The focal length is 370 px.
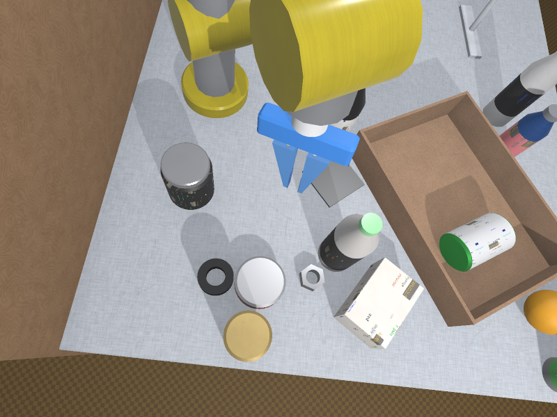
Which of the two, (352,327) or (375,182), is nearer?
(352,327)

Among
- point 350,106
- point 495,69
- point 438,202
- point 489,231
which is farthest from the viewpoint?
point 495,69

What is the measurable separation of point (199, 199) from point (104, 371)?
83.0cm

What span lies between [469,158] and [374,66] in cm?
58.4

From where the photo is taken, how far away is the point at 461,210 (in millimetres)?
740

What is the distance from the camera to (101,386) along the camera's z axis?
1.129 metres

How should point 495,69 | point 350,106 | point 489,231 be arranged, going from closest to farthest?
point 350,106, point 489,231, point 495,69

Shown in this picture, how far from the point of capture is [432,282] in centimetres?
65.1

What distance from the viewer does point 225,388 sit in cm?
116.9

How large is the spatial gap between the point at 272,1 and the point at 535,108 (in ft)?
2.761

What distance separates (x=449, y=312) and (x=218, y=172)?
48.1 cm

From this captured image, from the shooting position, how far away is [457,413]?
1.229 meters

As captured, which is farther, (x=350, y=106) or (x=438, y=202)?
(x=438, y=202)

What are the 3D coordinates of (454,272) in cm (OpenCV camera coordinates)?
(32.9, 12.0, 69.2)

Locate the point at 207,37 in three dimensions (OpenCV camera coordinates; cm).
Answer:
(-10.8, -25.9, 56.1)

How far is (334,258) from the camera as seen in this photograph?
0.601m

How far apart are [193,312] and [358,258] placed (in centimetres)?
28.2

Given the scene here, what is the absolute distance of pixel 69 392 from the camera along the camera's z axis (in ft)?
3.653

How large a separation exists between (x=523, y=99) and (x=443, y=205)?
0.265 meters

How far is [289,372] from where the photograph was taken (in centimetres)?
60.0

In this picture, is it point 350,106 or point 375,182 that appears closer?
point 350,106

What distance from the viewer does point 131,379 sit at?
1.146m

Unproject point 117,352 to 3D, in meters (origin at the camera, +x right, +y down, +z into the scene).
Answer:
(-0.251, 0.225, 0.579)
